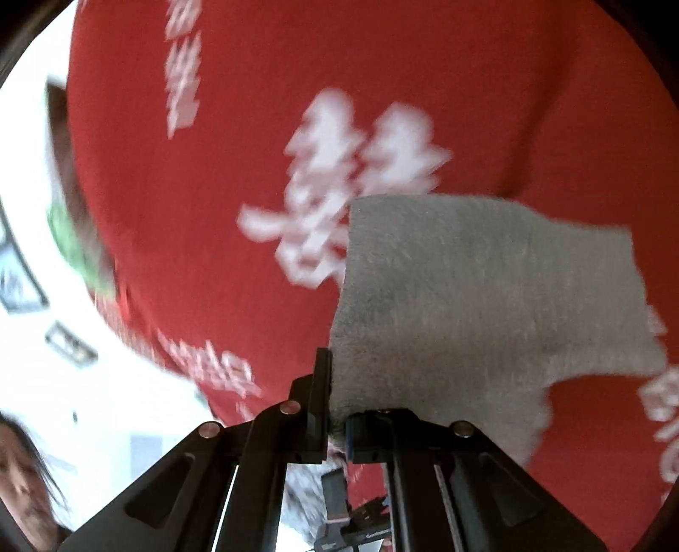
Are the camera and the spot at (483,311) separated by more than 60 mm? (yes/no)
Yes.
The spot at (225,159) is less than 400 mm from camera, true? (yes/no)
Yes.
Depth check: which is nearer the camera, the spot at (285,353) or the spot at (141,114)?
The spot at (141,114).
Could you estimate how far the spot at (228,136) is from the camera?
193 mm.
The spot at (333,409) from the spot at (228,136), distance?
228 mm.
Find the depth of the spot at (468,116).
145 mm.
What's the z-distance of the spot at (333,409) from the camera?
86 mm.
